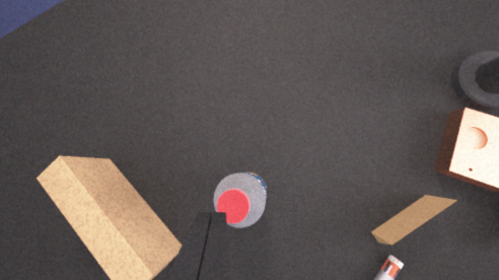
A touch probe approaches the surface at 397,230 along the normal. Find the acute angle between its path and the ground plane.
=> Around 0 degrees
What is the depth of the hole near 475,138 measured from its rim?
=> Around 0.2 in
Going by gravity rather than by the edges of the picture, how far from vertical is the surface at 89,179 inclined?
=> Around 0 degrees
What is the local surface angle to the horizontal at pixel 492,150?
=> Around 0 degrees
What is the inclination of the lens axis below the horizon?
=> Around 82 degrees
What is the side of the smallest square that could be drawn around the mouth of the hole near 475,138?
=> Around 1.2 in
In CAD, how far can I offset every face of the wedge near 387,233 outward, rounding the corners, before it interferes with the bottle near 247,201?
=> Around 6.2 in
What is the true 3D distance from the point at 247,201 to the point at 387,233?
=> Around 9.0 in
